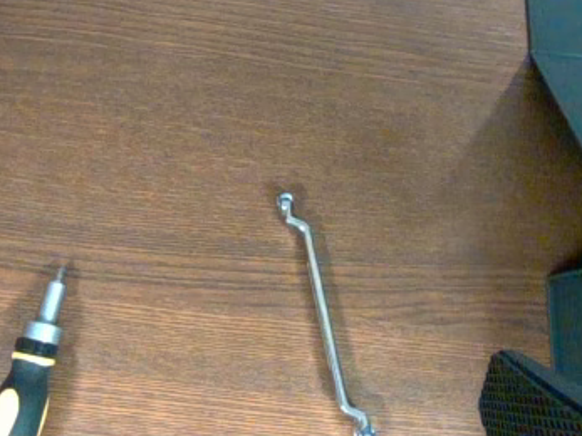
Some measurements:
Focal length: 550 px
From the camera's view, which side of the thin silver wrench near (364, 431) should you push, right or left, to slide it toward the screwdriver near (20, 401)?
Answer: Right
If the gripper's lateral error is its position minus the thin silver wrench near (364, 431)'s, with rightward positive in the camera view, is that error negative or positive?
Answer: Negative
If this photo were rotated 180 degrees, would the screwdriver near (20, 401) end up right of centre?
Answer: Yes
